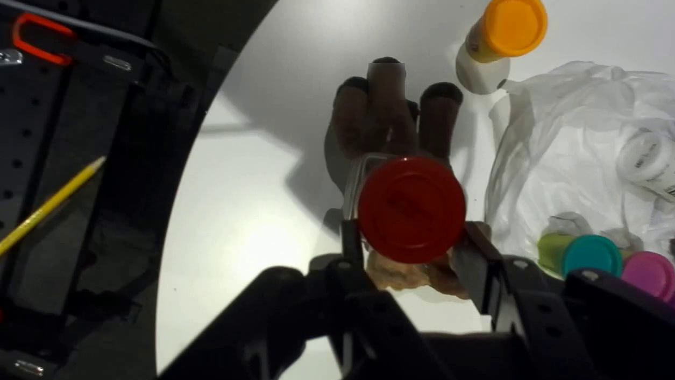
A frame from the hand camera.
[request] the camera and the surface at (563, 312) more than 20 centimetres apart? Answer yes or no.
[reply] No
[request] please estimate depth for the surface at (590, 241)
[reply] 32.8 centimetres
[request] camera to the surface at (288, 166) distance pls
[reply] 35.7 centimetres
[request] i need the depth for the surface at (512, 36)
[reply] 31.1 centimetres
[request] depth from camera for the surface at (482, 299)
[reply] 13.7 centimetres
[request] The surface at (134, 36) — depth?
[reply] 31.3 centimetres
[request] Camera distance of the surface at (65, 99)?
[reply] 31.9 centimetres
